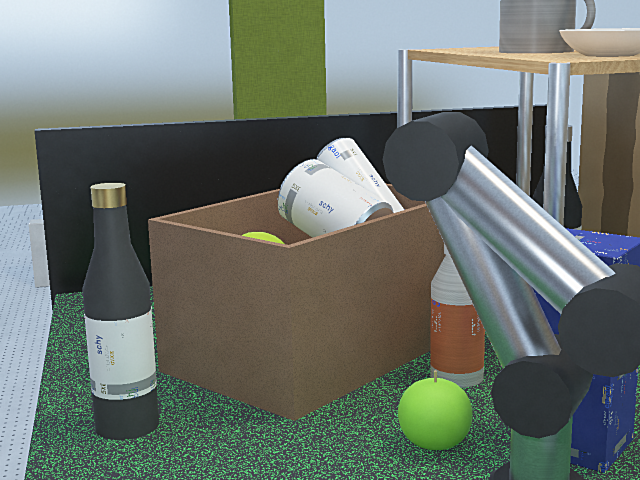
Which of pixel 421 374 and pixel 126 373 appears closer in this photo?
pixel 126 373

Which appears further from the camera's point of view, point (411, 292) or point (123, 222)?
point (411, 292)

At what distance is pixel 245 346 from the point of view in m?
0.883

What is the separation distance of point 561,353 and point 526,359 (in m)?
0.033

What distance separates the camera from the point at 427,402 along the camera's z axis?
30.32 inches

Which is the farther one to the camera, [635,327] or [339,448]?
[339,448]

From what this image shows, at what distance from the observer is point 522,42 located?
3.520 ft

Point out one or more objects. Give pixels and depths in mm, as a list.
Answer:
- bowl [604, 41]: 943 mm

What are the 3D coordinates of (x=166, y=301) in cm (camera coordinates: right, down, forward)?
(-16.2, 6.5, 95.1)

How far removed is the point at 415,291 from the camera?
3.233 feet

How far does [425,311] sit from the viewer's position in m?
1.007

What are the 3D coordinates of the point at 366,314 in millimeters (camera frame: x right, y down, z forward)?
(47, 76, 922)

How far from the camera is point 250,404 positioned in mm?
895

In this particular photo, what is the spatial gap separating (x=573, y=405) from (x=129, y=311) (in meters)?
0.393

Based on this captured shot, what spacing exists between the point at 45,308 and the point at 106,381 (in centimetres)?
262.7

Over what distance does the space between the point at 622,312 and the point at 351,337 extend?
399 millimetres

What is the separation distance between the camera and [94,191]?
789 millimetres

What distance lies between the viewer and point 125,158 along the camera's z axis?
4.246ft
